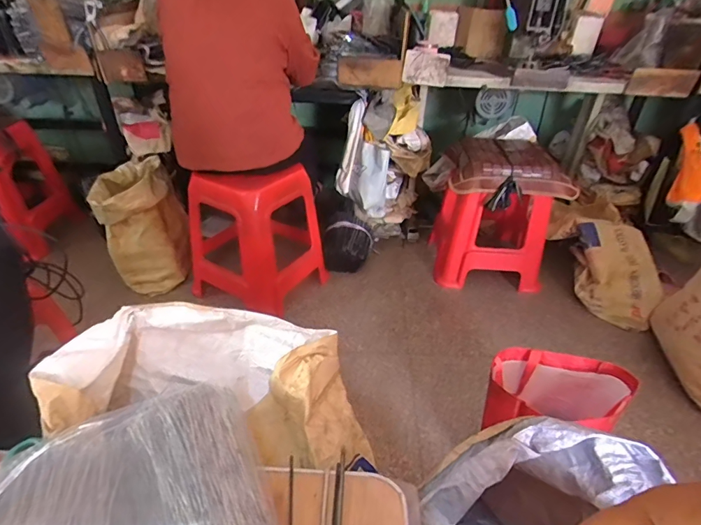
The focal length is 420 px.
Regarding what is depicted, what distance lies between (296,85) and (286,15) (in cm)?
24.3

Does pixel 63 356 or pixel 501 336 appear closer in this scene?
pixel 63 356

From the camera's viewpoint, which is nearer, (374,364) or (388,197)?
(374,364)

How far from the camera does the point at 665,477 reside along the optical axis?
59.2 cm

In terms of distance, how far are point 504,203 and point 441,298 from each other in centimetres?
42.5

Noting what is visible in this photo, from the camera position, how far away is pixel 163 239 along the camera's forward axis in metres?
1.567

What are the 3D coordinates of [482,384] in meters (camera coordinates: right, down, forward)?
(0.400, 0.370, 1.275)

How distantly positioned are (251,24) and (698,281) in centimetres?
149.1

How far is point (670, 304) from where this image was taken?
1340 millimetres

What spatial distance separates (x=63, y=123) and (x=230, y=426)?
229.1 centimetres

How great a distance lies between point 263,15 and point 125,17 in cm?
77.1

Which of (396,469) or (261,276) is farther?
(261,276)

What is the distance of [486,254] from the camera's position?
164.6 centimetres

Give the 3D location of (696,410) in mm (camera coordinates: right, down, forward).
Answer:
(1007, 433, 1224)

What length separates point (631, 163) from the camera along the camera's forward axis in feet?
6.618

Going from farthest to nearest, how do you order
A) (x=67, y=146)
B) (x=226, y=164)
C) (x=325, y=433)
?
(x=67, y=146)
(x=226, y=164)
(x=325, y=433)

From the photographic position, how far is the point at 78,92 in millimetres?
1980

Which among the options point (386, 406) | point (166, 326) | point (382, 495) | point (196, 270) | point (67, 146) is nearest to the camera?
point (382, 495)

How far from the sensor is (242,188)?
4.242 ft

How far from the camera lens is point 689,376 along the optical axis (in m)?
1.258

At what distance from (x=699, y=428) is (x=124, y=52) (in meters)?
2.133

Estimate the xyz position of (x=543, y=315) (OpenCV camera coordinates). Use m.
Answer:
(0.708, 0.197, 1.544)

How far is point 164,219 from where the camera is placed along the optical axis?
1605mm
